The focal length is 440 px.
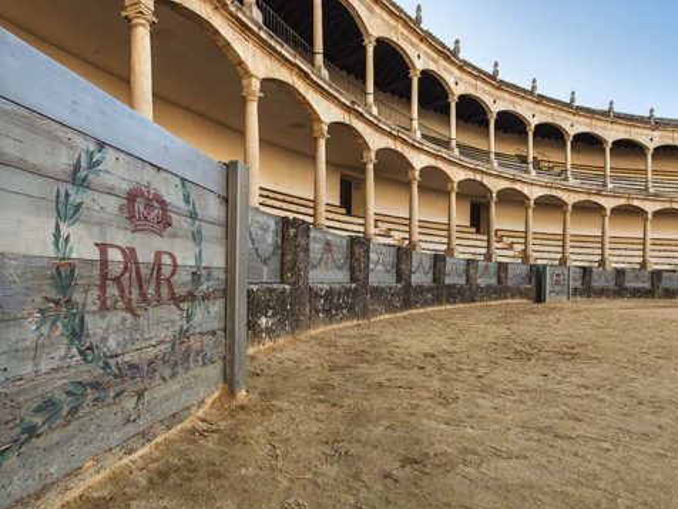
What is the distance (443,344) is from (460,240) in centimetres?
1874

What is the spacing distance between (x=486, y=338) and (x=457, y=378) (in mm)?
3030

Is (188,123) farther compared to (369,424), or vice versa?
(188,123)

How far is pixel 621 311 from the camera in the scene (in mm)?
13106

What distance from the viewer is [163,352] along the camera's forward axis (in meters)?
2.20

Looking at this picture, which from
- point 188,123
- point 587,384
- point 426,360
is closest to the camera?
point 587,384

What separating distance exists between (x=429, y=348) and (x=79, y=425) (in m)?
4.83

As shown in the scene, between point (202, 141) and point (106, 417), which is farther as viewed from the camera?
point (202, 141)

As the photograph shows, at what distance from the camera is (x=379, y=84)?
22.5m

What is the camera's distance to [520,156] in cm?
2909

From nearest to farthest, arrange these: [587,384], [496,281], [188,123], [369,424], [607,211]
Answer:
1. [369,424]
2. [587,384]
3. [188,123]
4. [496,281]
5. [607,211]

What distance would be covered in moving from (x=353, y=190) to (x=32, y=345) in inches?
827

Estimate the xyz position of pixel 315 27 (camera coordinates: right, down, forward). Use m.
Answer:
(-0.77, -6.65, 13.56)

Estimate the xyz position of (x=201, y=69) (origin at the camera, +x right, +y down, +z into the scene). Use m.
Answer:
(-3.57, -4.69, 11.39)

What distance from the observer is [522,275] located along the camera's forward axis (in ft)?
60.6

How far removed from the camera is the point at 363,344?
5.89 metres

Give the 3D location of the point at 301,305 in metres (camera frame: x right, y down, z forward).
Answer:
(-0.57, 0.76, 6.27)

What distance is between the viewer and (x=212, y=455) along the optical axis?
2.14 m

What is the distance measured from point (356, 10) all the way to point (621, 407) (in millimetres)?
15447

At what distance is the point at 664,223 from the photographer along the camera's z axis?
31.6 m

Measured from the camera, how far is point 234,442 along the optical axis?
7.66 ft

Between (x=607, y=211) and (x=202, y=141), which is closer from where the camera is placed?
(x=202, y=141)

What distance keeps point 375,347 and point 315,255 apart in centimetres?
190
